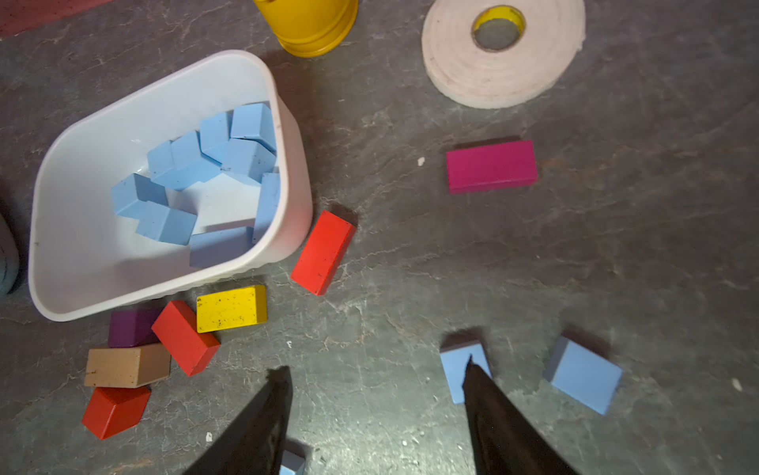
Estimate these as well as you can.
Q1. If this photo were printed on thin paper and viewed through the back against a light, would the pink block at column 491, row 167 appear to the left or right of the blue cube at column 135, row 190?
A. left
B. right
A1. A.

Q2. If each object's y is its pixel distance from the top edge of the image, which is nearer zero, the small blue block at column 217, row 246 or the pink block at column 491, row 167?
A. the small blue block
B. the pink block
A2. B.

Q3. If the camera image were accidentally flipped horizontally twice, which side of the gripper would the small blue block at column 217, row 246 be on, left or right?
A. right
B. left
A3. B.

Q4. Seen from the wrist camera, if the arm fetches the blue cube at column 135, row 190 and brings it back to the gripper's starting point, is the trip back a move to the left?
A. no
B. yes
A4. A.

